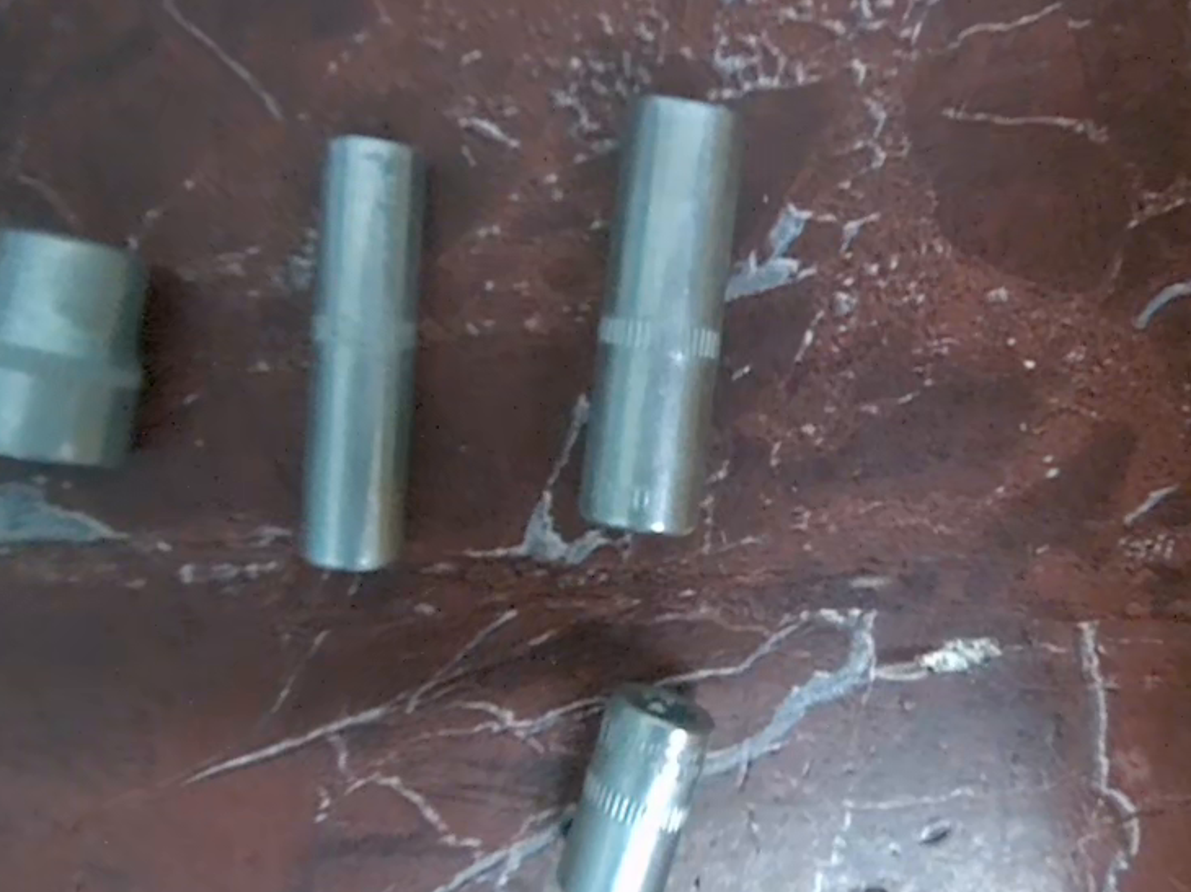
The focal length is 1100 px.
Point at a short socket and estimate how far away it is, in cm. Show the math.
Position in the image: (49, 351)
Endpoints: (29, 460), (71, 239)
Apparent size = √((71 - 29)² + (460 - 239)²) = 225 px
Physical size ≈ 2.3 cm
Distance from the camera = focal length × physical size / apparent size = 1100 × 2.3 / 225 = 11.2 cm
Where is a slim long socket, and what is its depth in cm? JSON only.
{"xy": [376, 188], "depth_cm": 12.5}
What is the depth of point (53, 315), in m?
0.118
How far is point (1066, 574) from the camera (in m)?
0.153
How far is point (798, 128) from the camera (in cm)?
14.2
